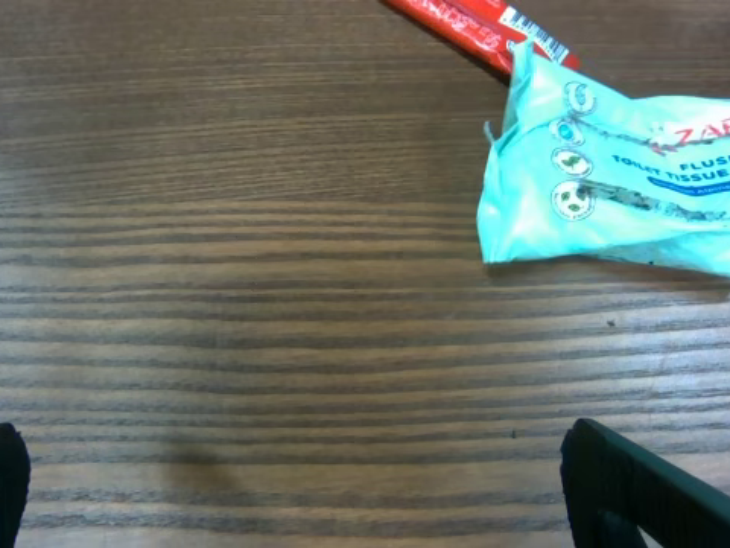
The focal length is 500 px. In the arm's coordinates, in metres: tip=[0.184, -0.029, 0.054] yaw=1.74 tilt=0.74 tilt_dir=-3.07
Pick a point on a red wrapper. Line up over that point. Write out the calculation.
Red wrapper: pixel (479, 23)
Spot straight below the gripper: (285, 436)
Gap right in the picture ≈ 0.078 m
Gap up in the picture ≈ 0.164 m
Picture right, in the arm's axes = (cos(yaw), sin(yaw)) = (cos(1.74), sin(1.74)) = (-0.168, 0.986)
Picture up, in the arm's axes = (-sin(yaw), cos(yaw)) = (-0.986, -0.168)
Move = gap right × picture right + gap up × picture up = 0.078 × (-0.168, 0.986) + 0.164 × (-0.986, -0.168) = (-0.175, 0.049) m
New position = tip + move = (0.184, -0.029) + (-0.175, 0.049) = (0.009, 0.020) m
Length of the move = √((-0.175)² + 0.049²) = 0.182 m
Lined up before moving (within 0.02 m)? 0.182 ≥ 0.02, so no
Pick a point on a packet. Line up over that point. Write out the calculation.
Packet: pixel (645, 181)
Spot straight below the gripper: (285, 436)
Gap right in the picture ≈ 0.122 m
Gap up in the picture ≈ 0.086 m
Picture right, in the arm's axes = (cos(yaw), sin(yaw)) = (cos(1.74), sin(1.74)) = (-0.168, 0.986)
Picture up, in the arm's axes = (-sin(yaw), cos(yaw)) = (-0.986, -0.168)
Move = gap right × picture right + gap up × picture up = 0.122 × (-0.168, 0.986) + 0.086 × (-0.986, -0.168) = (-0.105, 0.106) m
New position = tip + move = (0.184, -0.029) + (-0.105, 0.106) = (0.079, 0.077) m
Length of the move = √((-0.105)² + 0.106²) = 0.149 m
Lined up before moving (within 0.02 m)? 0.149 ≥ 0.02, so no
